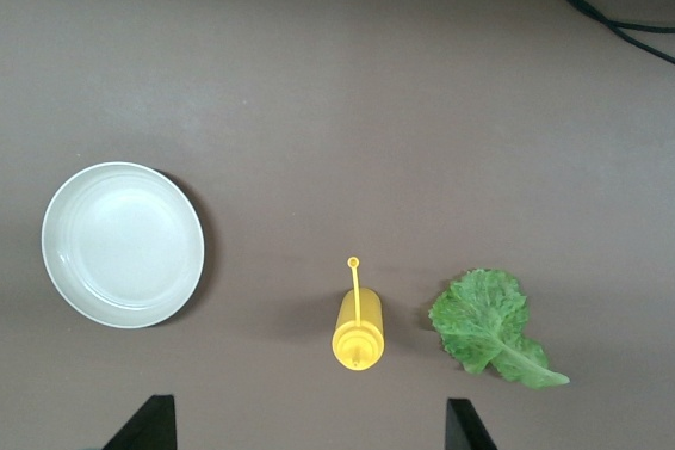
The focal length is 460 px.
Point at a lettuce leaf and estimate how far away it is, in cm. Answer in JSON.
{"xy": [478, 316], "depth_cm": 53.6}
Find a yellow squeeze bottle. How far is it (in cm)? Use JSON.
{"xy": [359, 339], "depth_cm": 41.0}
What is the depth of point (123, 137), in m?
0.552
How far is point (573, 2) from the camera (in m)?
0.500
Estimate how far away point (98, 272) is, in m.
0.567
